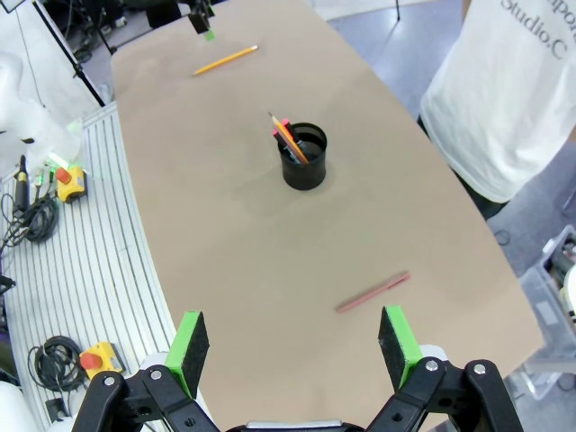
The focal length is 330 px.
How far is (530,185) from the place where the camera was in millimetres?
1552

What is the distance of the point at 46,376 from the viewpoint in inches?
23.94

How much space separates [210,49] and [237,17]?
6.03 inches

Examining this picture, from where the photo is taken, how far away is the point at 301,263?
55.7cm

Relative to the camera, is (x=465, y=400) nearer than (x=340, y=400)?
Yes

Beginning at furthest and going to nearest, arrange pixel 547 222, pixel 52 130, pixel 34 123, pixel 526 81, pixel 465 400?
pixel 547 222 > pixel 52 130 > pixel 34 123 > pixel 526 81 > pixel 465 400

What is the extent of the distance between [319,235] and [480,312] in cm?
32.6

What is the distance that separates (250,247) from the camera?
0.574m

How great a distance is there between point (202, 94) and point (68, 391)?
80.0 cm

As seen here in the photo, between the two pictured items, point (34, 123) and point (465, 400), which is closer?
point (465, 400)

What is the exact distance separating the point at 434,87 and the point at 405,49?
65.32 inches

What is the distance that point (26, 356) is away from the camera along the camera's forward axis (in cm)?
64.8

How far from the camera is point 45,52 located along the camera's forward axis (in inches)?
35.89

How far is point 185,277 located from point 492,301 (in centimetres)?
55.9

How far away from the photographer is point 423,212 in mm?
571

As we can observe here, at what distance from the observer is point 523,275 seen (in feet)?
4.229

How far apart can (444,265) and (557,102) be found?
0.369 metres

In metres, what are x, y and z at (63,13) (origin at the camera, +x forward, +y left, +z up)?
(2.169, 2.215, 2.073)

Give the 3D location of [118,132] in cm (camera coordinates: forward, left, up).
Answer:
(86.5, 50.9, 27.2)

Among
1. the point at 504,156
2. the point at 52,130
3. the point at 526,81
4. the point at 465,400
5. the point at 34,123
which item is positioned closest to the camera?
the point at 465,400

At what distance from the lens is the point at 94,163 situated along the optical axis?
84.0cm

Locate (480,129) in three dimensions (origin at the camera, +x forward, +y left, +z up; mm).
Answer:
(585, -402, 198)
